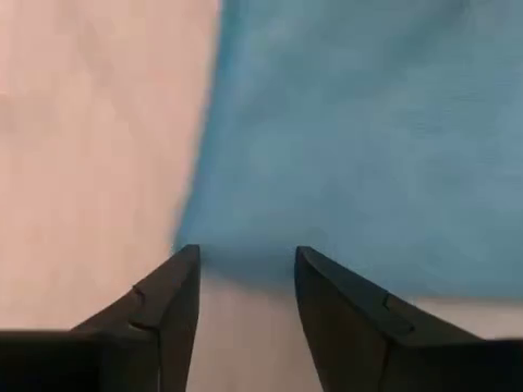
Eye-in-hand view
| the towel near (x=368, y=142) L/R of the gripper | Right |
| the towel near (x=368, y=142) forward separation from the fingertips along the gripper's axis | 4.7 cm |
